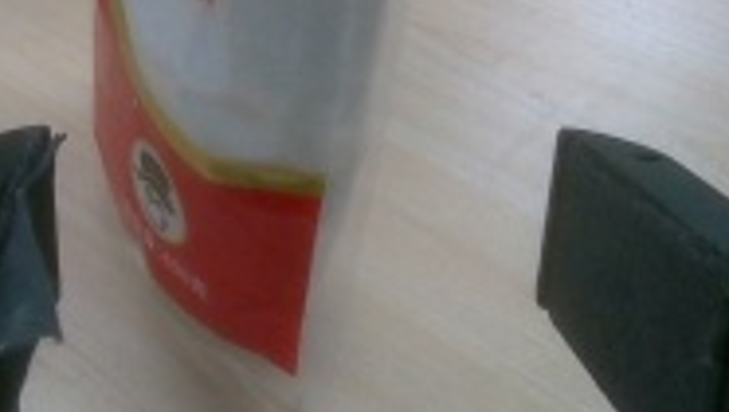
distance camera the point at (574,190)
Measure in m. 0.101 metres
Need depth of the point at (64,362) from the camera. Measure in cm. 18.4 centimetres
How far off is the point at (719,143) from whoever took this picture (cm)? 27.5 centimetres
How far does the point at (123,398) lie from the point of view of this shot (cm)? 18.1 centimetres
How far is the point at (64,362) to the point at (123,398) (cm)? 1.6 centimetres
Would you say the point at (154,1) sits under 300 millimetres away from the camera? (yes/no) yes
